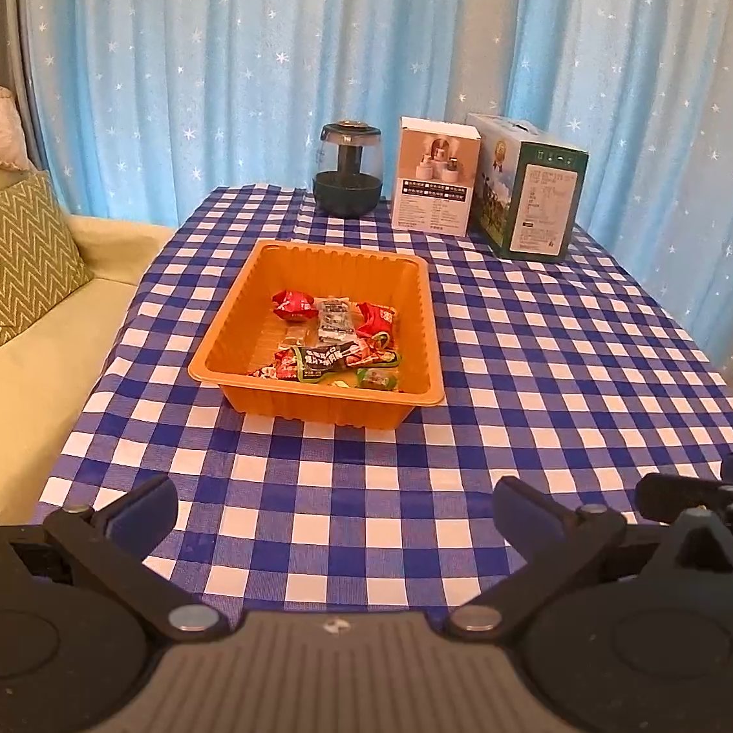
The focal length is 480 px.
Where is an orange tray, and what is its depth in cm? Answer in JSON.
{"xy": [227, 316], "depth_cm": 46.0}
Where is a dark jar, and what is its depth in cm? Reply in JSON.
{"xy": [347, 170], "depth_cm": 80.2}
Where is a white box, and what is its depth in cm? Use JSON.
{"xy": [436, 177], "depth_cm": 75.2}
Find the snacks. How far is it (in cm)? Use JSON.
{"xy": [333, 345], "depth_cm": 51.9}
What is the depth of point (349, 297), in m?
0.608
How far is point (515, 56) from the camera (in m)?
0.841
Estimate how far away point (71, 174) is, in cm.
127.7
